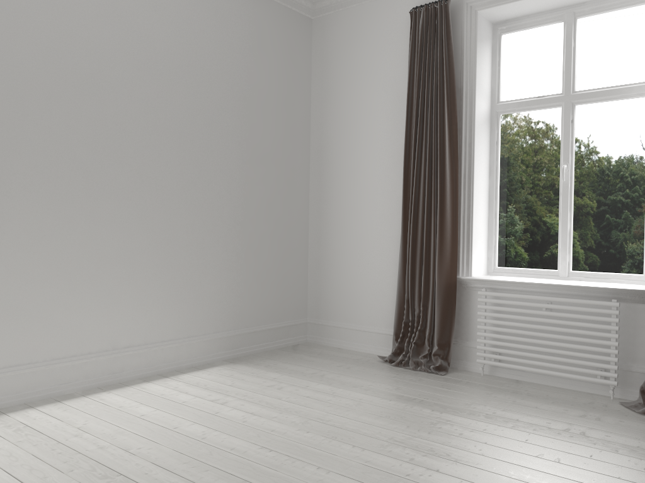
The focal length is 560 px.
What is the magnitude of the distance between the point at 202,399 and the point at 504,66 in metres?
3.23

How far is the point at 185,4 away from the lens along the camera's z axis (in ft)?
12.9

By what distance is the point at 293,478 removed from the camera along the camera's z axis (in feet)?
7.29

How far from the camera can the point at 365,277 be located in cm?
462

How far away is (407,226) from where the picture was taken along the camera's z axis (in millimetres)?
4250

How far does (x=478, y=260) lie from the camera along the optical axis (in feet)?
13.6

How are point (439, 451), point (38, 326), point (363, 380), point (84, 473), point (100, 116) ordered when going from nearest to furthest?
point (84, 473)
point (439, 451)
point (38, 326)
point (100, 116)
point (363, 380)

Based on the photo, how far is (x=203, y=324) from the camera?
4.10m

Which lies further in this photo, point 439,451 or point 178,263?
point 178,263

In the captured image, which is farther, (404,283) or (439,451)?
(404,283)

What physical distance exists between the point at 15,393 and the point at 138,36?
2298mm

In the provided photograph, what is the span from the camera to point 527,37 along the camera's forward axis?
4.14m

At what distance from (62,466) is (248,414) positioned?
3.16 ft

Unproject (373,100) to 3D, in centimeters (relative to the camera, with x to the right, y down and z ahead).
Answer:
(42, -116, 457)

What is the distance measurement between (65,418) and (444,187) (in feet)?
9.24

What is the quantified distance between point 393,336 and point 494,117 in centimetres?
185

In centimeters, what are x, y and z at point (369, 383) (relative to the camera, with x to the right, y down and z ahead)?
(31, 93, 366)

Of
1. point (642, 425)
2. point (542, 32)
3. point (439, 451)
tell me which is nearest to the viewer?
point (439, 451)

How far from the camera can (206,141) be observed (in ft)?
13.4

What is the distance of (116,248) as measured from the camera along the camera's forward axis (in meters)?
3.55

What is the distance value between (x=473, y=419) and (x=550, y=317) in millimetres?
1100

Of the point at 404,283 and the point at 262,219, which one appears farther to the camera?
the point at 262,219

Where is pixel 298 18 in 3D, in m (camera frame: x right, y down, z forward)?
(-0.21, -1.93, 4.84)
